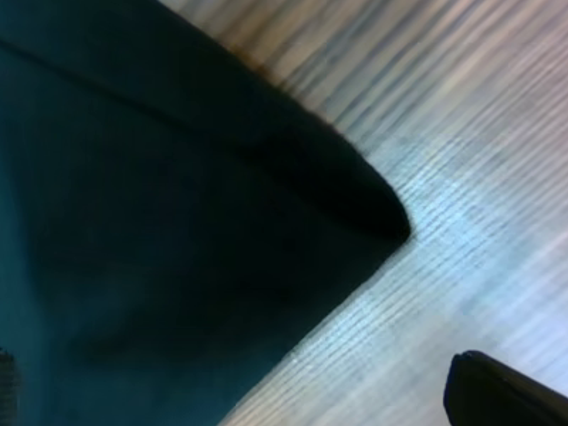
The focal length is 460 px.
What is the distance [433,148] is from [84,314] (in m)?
0.12

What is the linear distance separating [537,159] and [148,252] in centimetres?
11.7

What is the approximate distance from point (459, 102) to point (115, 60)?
0.302ft

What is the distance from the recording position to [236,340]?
15.7 centimetres

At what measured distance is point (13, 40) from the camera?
4.18 inches

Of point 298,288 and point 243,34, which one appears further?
point 298,288

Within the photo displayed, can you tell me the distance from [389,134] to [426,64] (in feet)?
0.07

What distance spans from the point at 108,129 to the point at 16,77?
0.03 meters

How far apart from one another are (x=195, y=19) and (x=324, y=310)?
0.10 meters

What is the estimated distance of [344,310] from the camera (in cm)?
15.7

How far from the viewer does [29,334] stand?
0.476ft

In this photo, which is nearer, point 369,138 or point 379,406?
point 369,138

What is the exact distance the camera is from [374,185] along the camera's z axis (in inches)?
5.42

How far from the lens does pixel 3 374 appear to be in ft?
0.28

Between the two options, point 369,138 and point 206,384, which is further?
point 206,384

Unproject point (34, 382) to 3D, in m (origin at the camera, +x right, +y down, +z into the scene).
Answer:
(-0.088, 0.060, 0.154)

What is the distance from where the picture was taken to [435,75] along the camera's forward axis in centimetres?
12.6

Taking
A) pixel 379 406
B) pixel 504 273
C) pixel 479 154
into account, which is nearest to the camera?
pixel 479 154

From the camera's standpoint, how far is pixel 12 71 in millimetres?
109

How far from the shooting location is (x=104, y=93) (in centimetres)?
11.5

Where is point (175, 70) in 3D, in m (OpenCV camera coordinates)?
(-0.028, -0.037, 0.115)

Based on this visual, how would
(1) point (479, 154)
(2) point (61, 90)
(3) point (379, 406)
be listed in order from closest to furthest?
(2) point (61, 90) < (1) point (479, 154) < (3) point (379, 406)

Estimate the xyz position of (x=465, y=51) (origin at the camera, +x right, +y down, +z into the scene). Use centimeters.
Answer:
(4.6, -4.2, 12.4)
